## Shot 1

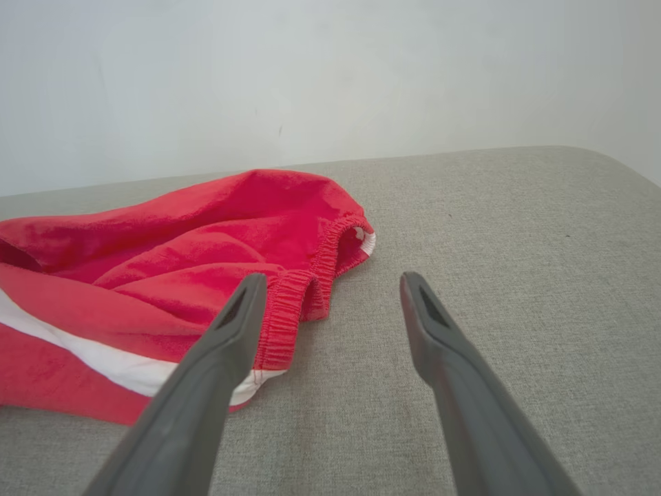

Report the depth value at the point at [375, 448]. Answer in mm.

approx. 159 mm

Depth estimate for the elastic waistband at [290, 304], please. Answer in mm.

approx. 167 mm

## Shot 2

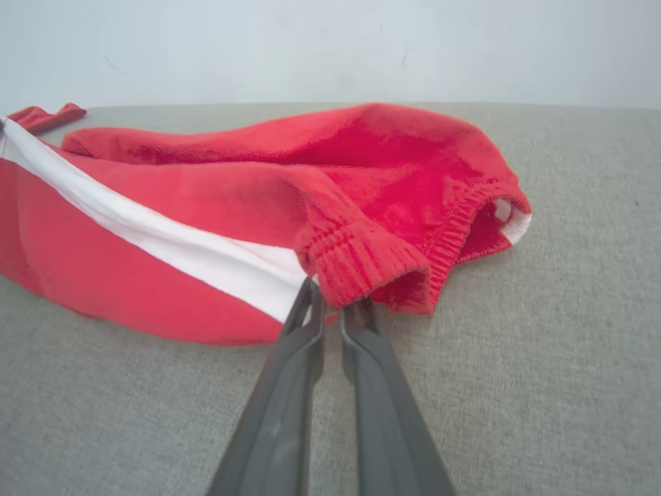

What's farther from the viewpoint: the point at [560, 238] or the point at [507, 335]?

the point at [560, 238]

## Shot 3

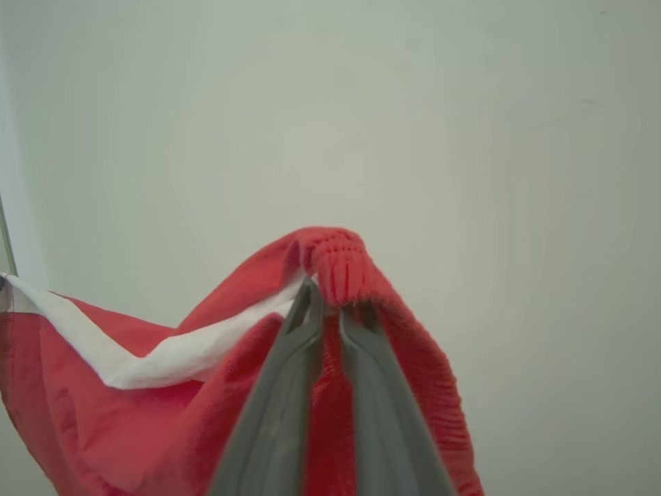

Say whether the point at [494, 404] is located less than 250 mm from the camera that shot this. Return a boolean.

false

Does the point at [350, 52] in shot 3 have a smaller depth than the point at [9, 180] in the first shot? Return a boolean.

true

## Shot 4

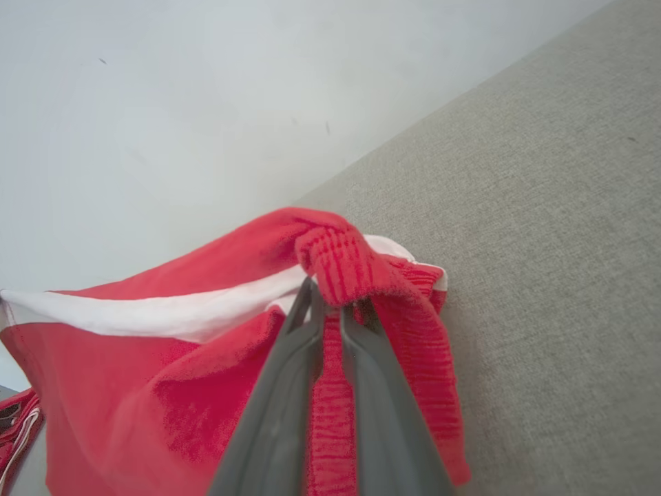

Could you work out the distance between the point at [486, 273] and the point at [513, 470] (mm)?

approx. 77 mm

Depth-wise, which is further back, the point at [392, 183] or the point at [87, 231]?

the point at [87, 231]

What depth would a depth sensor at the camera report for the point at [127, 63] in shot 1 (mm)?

approx. 506 mm

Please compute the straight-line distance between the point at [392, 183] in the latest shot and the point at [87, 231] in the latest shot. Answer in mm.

approx. 599 mm

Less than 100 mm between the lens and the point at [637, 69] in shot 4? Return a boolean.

false

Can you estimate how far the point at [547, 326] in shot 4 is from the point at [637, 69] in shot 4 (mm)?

approx. 168 mm

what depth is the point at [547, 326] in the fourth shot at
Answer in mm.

approx. 123 mm

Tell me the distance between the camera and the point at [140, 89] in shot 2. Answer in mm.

approx. 661 mm

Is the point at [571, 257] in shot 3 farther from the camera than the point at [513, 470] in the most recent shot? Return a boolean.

true

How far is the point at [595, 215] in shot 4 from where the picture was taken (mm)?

approx. 137 mm

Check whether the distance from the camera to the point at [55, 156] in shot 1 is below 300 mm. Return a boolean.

false

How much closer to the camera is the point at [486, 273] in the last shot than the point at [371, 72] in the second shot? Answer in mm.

337 mm

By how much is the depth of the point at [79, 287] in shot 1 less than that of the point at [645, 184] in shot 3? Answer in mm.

201 mm

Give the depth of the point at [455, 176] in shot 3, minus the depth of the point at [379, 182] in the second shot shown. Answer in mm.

276 mm

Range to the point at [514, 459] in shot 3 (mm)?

approx. 483 mm

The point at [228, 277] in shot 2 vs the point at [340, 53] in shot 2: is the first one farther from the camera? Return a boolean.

false

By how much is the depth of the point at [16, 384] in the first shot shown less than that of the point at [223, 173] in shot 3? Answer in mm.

380 mm

